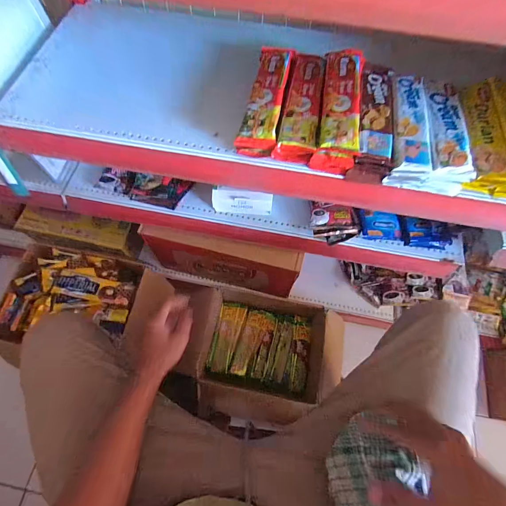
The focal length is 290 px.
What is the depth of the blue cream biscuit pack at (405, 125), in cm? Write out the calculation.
Opposite edges: (417, 77), (407, 187)
Actual span ≈ 16.2 cm
Apparent span = sqrt((417 - 407)^2 + (187 - 77)^2) = 110 px
Distance = focal length * actual span / apparent span = 290 * 16.2 / 110 = 42.7 cm
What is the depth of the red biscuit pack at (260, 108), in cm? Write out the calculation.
Opposite edges: (282, 48), (250, 157)
Actual span ≈ 17.7 cm
Apparent span = sqrt((282 - 250)^2 + (157 - 48)^2) = 114 px
Distance = focal length * actual span / apparent span = 290 * 17.7 / 114 = 45.0 cm
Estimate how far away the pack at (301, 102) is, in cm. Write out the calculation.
Opposite edges: (316, 55), (290, 163)
Actual span ≈ 16.8 cm
Apparent span = sqrt((316 - 290)^2 + (163 - 55)^2) = 111 px
Distance = focal length * actual span / apparent span = 290 * 16.8 / 111 = 43.9 cm
